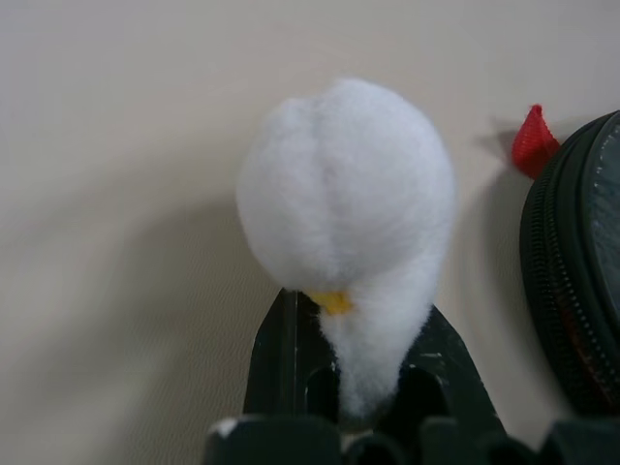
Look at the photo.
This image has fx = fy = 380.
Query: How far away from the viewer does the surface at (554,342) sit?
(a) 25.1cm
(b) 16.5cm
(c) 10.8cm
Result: c
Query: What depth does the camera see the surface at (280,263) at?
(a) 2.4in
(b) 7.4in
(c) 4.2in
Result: a
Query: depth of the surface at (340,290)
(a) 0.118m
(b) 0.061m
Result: b
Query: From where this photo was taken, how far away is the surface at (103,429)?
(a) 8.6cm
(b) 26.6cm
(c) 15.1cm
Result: a
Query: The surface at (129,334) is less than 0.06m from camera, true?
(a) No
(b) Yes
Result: a
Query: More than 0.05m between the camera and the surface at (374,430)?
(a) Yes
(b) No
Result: a
